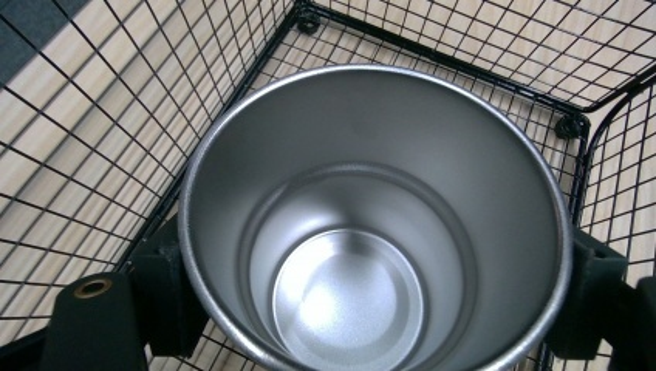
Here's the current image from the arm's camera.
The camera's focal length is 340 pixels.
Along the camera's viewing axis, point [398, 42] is 8.8 in out.
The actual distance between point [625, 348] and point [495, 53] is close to 8.7 in.
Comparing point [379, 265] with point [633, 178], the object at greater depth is point [633, 178].
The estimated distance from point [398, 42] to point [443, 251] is 6.7 in.
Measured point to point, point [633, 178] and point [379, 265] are 7.6 in apart.
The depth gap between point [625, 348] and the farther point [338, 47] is 6.4 in.
